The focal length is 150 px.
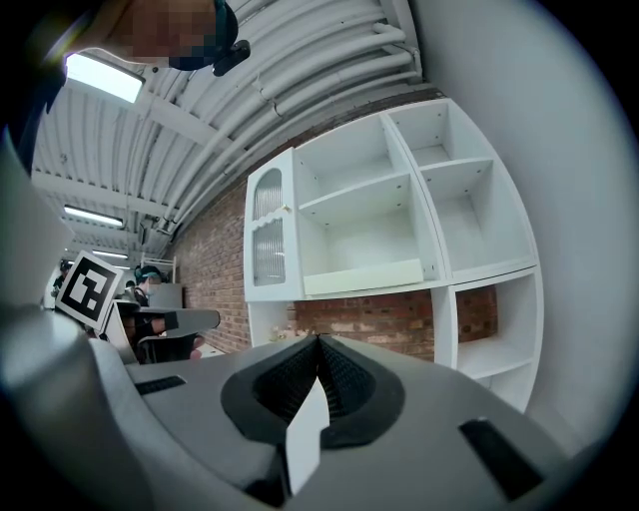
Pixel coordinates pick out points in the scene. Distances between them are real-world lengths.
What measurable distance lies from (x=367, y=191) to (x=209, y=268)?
174.4cm

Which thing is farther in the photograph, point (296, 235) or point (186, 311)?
point (296, 235)

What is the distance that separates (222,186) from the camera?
5.228ft

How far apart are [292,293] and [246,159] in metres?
1.560

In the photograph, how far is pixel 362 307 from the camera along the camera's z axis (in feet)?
2.197

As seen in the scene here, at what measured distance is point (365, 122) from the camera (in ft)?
1.591

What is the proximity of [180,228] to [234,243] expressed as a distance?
87.15 inches

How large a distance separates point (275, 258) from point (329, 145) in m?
0.558

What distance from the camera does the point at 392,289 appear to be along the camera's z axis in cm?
35.2

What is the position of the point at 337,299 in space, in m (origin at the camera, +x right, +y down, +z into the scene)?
(0.092, 0.226, 0.734)

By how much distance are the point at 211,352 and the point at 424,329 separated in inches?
67.96

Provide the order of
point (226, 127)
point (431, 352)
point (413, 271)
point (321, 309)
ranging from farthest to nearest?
point (226, 127), point (321, 309), point (431, 352), point (413, 271)

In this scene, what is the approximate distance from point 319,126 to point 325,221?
1004 mm

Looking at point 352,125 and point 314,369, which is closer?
point 314,369

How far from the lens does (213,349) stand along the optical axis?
1210mm

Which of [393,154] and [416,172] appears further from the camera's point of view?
[393,154]

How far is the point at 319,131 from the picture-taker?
1.025 meters

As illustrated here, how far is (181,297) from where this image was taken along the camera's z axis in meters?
1.773

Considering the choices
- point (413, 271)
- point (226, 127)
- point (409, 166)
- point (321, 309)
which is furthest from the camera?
point (226, 127)

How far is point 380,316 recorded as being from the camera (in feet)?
2.050

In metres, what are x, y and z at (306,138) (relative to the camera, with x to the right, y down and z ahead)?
(-0.114, -0.980, 1.079)

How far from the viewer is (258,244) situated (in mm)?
603

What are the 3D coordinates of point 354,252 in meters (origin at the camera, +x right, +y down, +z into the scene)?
(0.157, -0.013, 0.658)
